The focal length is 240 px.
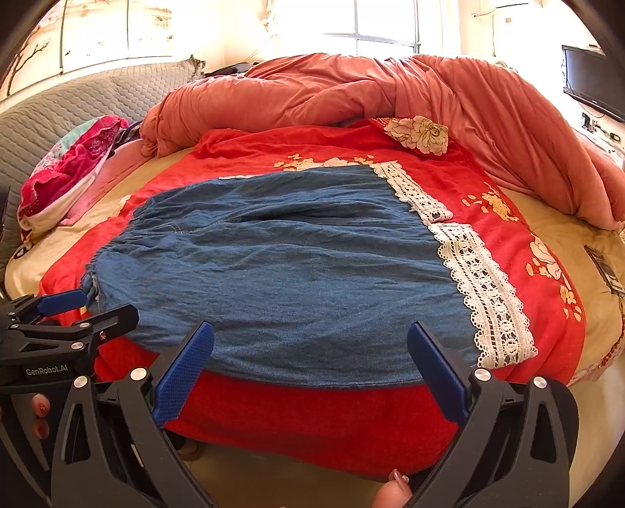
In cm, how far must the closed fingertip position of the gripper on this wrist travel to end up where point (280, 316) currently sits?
5.9

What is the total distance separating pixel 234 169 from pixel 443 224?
44.2cm

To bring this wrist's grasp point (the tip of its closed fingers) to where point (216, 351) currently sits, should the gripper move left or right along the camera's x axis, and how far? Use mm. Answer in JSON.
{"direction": "left", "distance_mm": 74}

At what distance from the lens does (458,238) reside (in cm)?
24.0

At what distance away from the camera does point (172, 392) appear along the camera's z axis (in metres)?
0.064

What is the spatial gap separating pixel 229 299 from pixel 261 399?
0.289ft

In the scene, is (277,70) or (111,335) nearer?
(111,335)

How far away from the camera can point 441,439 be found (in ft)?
0.423

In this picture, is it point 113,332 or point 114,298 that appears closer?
point 113,332

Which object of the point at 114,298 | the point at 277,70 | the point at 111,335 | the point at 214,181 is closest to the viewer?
the point at 111,335

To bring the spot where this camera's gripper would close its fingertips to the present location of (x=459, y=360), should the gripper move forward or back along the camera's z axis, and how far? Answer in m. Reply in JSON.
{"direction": "back", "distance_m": 0.058}

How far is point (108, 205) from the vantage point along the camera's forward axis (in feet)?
1.565

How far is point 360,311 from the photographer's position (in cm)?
18.1

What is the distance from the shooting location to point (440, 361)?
0.245ft

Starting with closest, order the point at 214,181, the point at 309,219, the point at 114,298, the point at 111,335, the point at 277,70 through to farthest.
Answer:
the point at 111,335 → the point at 114,298 → the point at 309,219 → the point at 214,181 → the point at 277,70

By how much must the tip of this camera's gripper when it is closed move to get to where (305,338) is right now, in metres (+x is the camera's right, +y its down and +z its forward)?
(-0.005, 0.023, 0.037)

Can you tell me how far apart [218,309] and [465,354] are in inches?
8.01

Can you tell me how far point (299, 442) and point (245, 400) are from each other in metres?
0.060

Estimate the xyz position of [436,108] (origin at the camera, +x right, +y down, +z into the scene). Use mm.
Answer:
(338, -395, 486)

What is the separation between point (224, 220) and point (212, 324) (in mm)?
154

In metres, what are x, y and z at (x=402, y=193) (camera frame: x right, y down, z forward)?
(0.151, -0.104, 0.362)

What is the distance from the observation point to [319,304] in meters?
0.189

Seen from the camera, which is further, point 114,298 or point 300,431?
point 114,298

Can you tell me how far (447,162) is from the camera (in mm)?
461

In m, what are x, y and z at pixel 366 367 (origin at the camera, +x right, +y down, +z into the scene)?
(0.040, 0.078, 0.153)

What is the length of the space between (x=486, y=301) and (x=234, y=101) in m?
0.768

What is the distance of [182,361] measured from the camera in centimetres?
7.6
